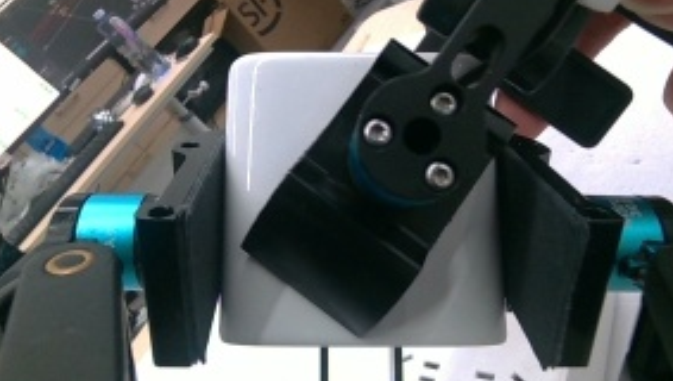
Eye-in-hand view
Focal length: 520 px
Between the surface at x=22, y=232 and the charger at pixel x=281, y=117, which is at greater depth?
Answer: Farther: the surface at x=22, y=232
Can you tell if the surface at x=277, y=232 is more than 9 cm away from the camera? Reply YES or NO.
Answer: NO.
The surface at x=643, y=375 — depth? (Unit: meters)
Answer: Its depth is about 0.071 m.
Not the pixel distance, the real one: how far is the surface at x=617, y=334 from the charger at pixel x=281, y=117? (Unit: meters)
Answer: About 0.194 m.
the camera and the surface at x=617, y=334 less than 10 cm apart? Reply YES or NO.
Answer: NO.
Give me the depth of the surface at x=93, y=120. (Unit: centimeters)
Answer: Depth: 162.0 cm.
